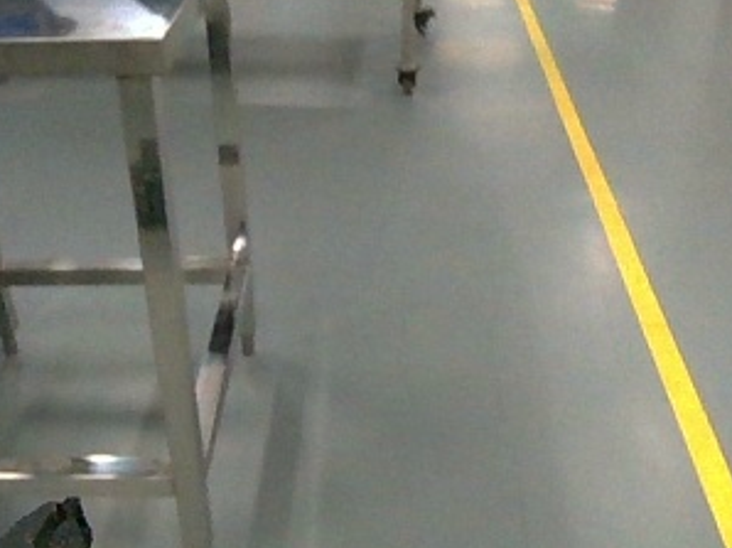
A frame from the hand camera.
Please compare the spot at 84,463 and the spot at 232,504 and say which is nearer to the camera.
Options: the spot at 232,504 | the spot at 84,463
the spot at 84,463
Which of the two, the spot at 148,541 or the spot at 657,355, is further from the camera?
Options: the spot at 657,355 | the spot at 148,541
the spot at 657,355
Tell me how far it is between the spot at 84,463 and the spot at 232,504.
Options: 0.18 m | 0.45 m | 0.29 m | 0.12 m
0.29 m
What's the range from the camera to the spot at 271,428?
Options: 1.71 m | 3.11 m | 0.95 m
1.71 m
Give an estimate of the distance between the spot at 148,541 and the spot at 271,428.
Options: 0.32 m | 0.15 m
0.32 m
